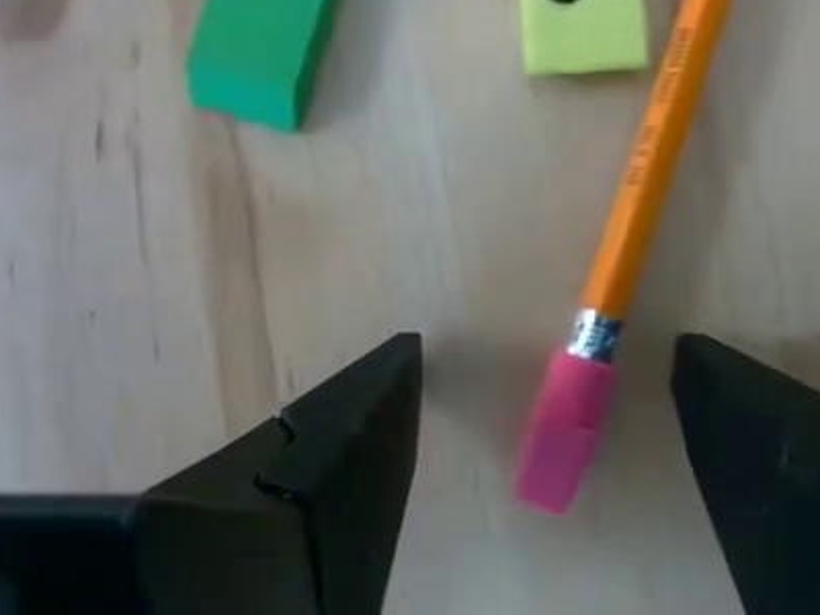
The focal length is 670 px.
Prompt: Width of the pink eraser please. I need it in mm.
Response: 11

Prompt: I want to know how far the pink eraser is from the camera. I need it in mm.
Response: 103

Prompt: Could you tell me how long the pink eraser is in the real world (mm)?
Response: 25

